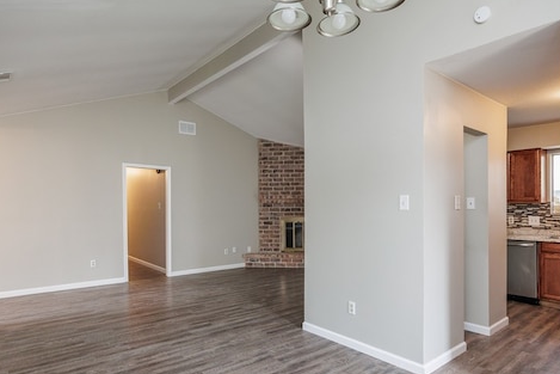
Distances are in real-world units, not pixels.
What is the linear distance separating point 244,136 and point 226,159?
0.67 m

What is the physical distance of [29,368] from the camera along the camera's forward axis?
2.76 m

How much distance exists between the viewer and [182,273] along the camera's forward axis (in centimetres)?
659

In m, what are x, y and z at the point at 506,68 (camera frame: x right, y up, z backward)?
(1.66, 0.85, -2.74)

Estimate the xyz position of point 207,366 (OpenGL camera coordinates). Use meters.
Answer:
(-0.57, -1.40, -2.76)

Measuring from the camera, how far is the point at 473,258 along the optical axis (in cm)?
352

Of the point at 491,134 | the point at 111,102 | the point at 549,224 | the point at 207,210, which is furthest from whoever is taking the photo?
the point at 207,210

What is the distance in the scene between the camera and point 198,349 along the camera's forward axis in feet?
10.2

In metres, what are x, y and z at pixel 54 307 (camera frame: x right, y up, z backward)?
(-2.79, -1.50, -4.44)

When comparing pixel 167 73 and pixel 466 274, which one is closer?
pixel 466 274

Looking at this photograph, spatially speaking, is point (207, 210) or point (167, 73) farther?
point (207, 210)

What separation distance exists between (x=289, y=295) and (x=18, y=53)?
396cm

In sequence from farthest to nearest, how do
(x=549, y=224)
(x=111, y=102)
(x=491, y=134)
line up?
(x=111, y=102)
(x=549, y=224)
(x=491, y=134)

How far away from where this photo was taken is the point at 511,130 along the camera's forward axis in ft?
16.7

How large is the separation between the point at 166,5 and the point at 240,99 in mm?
3288

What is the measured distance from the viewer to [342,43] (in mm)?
3274

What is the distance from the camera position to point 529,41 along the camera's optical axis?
230 centimetres

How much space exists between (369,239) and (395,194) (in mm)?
442

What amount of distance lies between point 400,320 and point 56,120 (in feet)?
17.8

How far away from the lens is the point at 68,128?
5584mm

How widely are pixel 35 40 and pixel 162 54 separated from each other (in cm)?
164

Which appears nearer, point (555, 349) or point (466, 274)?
point (555, 349)

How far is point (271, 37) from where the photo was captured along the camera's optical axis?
4.09 metres
